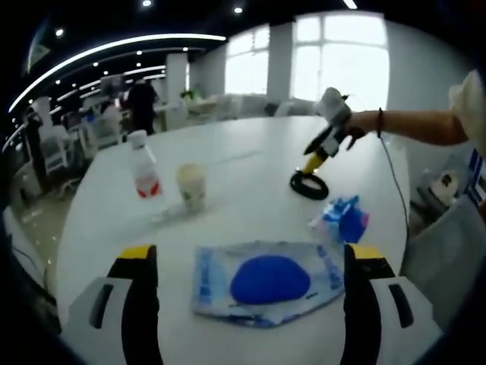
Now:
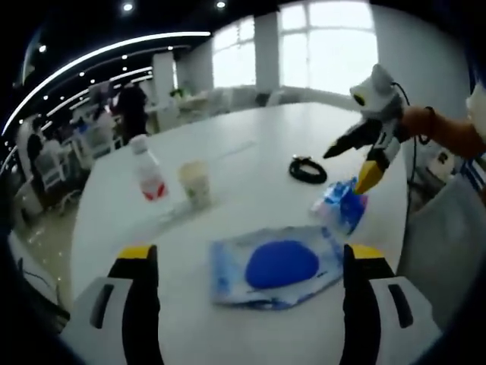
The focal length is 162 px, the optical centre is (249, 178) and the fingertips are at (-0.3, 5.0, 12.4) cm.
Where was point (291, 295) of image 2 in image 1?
[277, 314]
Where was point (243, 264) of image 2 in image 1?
[230, 276]
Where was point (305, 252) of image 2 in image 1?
[297, 270]
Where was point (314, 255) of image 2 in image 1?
[305, 275]
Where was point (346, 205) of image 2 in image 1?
[346, 224]
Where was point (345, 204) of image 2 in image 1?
[344, 222]
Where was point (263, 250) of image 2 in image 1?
[253, 264]
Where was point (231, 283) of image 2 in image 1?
[214, 294]
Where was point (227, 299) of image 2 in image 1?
[207, 310]
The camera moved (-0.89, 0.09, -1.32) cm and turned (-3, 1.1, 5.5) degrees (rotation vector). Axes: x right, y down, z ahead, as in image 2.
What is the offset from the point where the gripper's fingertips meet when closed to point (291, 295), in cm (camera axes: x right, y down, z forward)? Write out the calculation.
In image 1: (277, 314)
Lens distortion: too large to triangulate
Depth: about 16.9 cm
Right of the camera: about 5.7 cm
Down from the camera: about 15.6 cm
Offset = (right, down, depth) - fingertips = (5.7, 15.6, 16.9) - (-0.3, 5.0, 12.4) = (6.0, 10.6, 4.5) cm
Would closing now pinch that exact spot? no
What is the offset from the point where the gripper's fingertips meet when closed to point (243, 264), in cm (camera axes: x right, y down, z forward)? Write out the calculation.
In image 1: (230, 276)
Lens distortion: too large to triangulate
Depth: about 21.0 cm
Right of the camera: about -0.9 cm
Down from the camera: about 12.4 cm
Offset = (right, down, depth) - fingertips = (-0.9, 12.4, 21.0) - (-0.3, 5.0, 12.4) = (-0.6, 7.4, 8.6) cm
Would closing now pinch that exact spot? no
